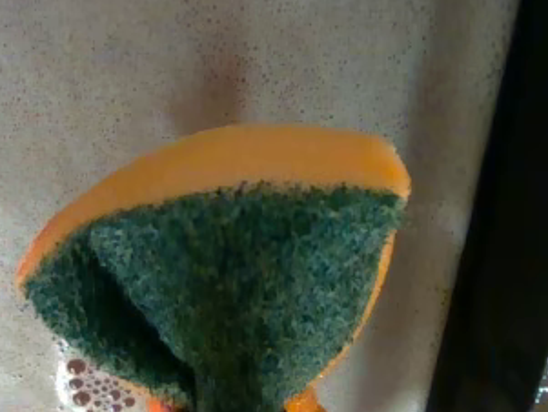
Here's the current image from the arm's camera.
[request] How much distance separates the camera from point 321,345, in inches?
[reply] 3.2 in
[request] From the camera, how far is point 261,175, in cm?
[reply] 7.2 cm
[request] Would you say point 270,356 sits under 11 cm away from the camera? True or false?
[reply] true
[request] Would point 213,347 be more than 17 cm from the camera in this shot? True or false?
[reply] false
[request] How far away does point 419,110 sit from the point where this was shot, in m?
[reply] 0.127 m
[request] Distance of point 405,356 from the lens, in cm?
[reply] 14.0 cm
